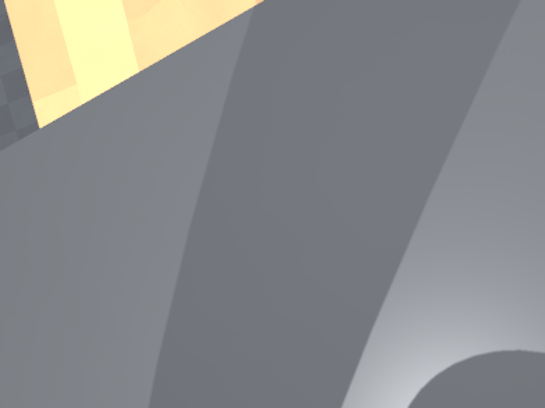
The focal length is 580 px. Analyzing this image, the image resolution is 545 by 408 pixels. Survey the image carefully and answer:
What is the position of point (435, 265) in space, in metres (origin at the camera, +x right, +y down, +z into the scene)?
(0.067, 0.025, 0.237)

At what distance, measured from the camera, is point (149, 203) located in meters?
0.274

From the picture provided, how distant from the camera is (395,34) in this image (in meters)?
0.235

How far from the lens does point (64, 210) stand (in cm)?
28.9

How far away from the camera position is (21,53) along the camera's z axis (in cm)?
29.0

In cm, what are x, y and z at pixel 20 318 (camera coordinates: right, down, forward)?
(-13.0, 5.9, 30.3)

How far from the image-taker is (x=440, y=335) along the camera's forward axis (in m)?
0.239

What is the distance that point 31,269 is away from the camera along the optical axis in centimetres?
29.8

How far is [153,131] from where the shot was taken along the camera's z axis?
0.271 meters

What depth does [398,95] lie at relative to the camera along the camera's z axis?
9.30 inches

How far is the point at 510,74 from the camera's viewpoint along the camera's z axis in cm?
22.3
